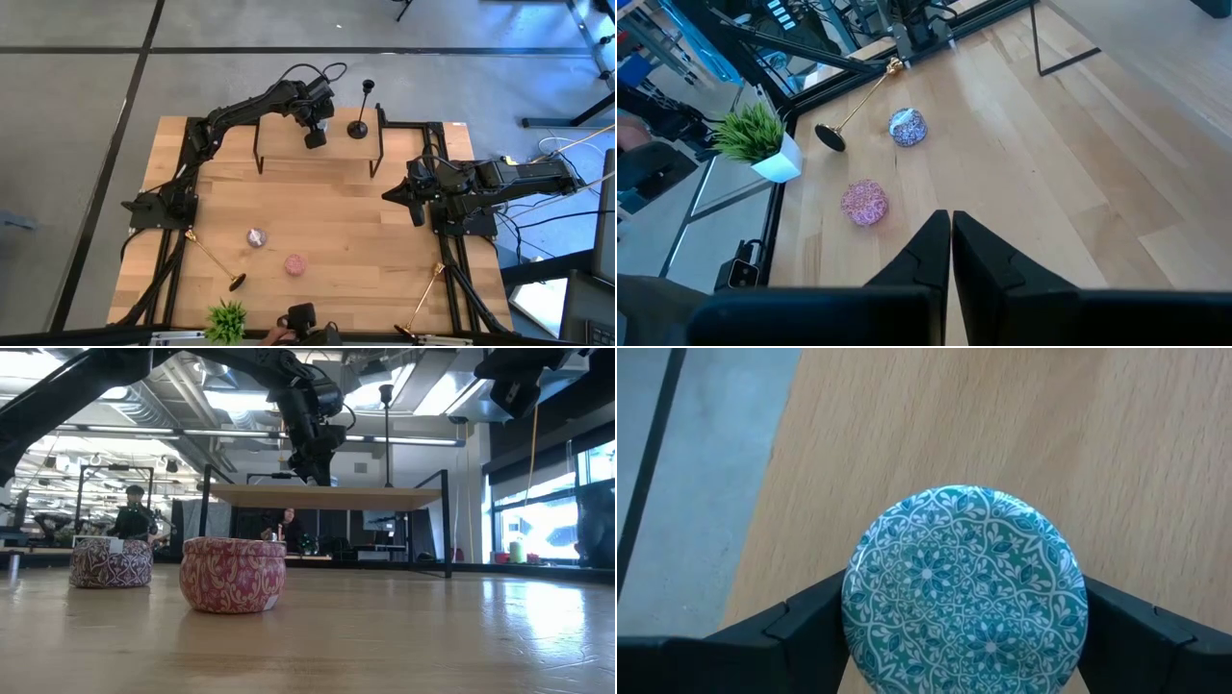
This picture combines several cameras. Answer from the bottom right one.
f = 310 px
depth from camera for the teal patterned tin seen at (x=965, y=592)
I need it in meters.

~0.077 meters.

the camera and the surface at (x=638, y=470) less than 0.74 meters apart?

No.

